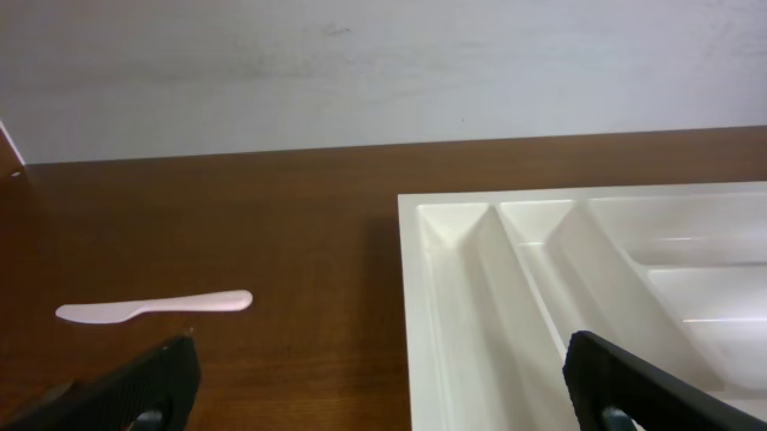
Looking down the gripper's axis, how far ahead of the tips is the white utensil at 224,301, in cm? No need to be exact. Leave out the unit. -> 20
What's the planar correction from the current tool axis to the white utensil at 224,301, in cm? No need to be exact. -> left: 14 / down: 14
